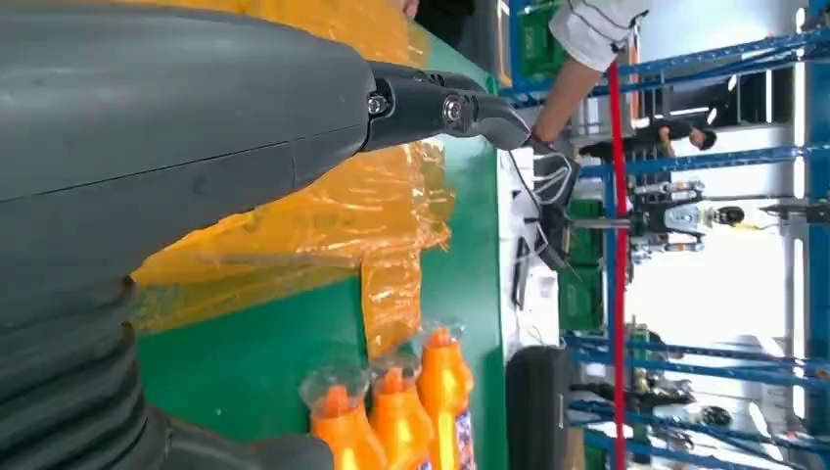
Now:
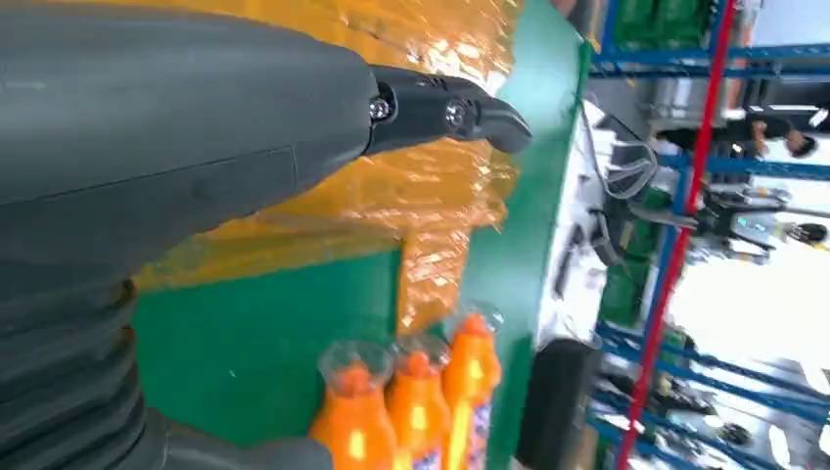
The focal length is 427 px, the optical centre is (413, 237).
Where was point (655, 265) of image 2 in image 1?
[604, 269]
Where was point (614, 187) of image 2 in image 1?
[543, 196]
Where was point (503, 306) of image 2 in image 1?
[466, 322]
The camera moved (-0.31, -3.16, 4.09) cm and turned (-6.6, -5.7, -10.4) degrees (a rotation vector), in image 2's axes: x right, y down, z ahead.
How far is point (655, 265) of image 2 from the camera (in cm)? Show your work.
Same point in image 1: (604, 269)
Lens distortion: small
Without the rotation = (604, 269) rotated by (6.6, 5.7, 10.4) degrees = (651, 260)
Shift in y = 260 - 265 = -5 px, too small to triangulate
Depth ≈ 232.5 cm
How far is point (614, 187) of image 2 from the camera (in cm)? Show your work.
Same point in image 1: (543, 196)
Lens distortion: small
Without the rotation = (543, 196) rotated by (6.6, 5.7, 10.4) degrees = (603, 173)
Shift in y = 173 - 187 = -14 px
Pixels from centre = 173 - 237 = -64 px
Depth = (focal length * move down - pixels from centre * move ahead) / shift = (427 * (-3.16) - (-64) * 4.09) / (-14) = (-1349.32 - (-261.76)) / (-14) = -1087.56 / (-14) = 77.7 cm
